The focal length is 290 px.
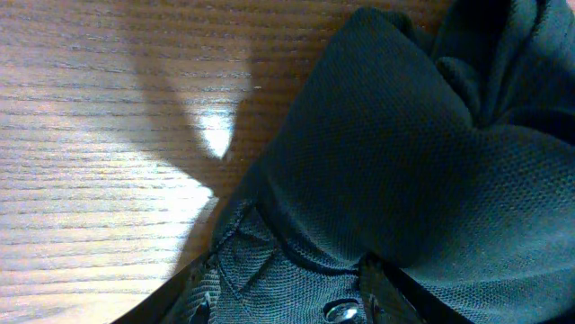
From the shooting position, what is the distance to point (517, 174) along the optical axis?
6.5cm

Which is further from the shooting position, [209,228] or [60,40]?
[209,228]

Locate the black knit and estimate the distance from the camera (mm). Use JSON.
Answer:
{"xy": [386, 154], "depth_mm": 73}

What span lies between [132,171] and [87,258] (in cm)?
4.8

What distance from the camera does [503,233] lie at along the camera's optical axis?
0.227ft

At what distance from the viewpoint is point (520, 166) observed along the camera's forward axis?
0.064 meters

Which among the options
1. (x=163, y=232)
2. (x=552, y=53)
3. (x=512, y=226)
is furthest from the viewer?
(x=163, y=232)

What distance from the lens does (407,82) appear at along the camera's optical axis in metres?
0.073

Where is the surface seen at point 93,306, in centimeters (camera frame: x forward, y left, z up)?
(13.3, 9.1, -6.6)

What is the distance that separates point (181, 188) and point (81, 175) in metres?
0.034

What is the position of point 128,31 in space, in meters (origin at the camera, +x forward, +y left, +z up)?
(0.084, 0.046, 0.038)

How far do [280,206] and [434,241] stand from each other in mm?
43

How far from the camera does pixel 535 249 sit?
0.073m

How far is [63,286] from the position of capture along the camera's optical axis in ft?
0.409

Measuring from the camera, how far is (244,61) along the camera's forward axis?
9.4cm

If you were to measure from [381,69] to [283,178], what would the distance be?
0.040 m

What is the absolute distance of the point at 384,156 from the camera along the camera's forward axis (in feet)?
0.241

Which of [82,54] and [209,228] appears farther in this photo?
[209,228]
